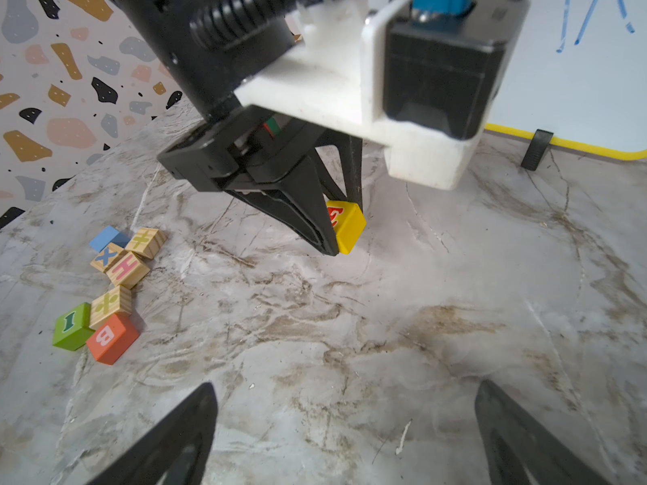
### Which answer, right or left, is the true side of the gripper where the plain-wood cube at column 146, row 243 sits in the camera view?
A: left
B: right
A

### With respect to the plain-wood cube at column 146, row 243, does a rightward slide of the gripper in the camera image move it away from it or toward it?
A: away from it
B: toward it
A

